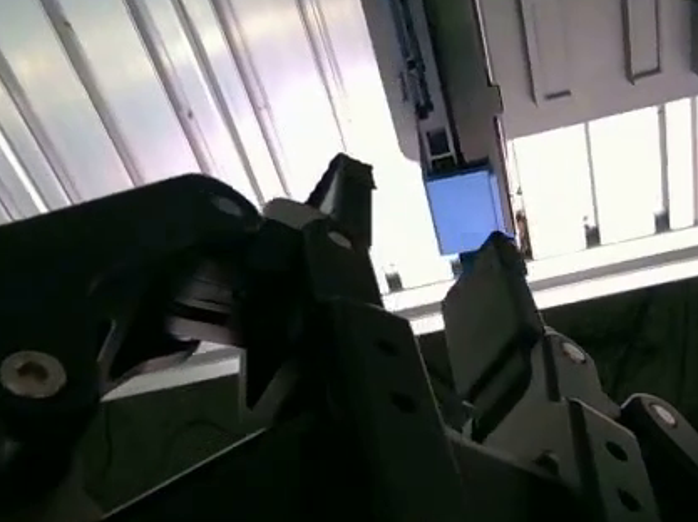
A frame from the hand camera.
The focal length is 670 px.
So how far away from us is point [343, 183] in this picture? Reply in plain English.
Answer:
Along the camera's viewing axis, point [343, 183] is 5.4 inches out.
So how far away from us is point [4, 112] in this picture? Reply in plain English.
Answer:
Along the camera's viewing axis, point [4, 112] is 13.9 inches out.
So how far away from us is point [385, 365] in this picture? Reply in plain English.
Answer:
Along the camera's viewing axis, point [385, 365] is 3.4 inches out.
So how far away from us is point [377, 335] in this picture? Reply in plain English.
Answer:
Along the camera's viewing axis, point [377, 335] is 3.6 inches out.
